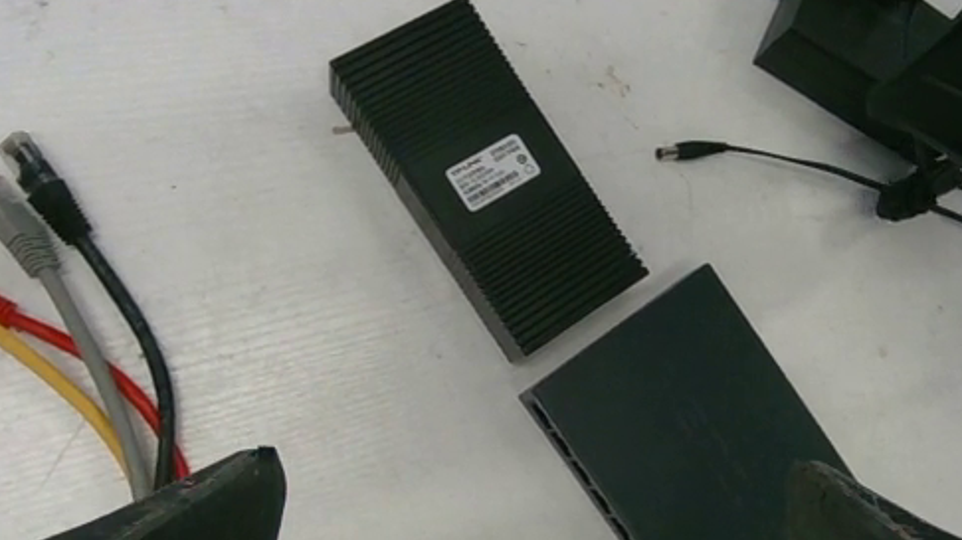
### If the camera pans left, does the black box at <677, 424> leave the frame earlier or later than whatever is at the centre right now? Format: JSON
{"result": "earlier"}

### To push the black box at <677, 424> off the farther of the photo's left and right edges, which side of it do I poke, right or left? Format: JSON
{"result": "right"}

